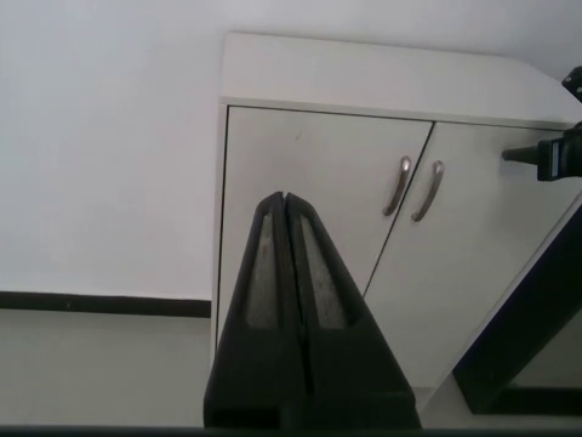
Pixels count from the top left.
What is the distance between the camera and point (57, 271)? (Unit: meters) Somewhere near 0.628 m.
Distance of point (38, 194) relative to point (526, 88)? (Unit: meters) Looks like 0.602 m.
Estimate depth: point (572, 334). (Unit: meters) Looks like 0.539 m.
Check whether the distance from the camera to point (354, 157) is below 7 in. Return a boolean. false
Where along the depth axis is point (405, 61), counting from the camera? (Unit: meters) 0.424 m from the camera.
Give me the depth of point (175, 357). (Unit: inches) 25.9 in or so.
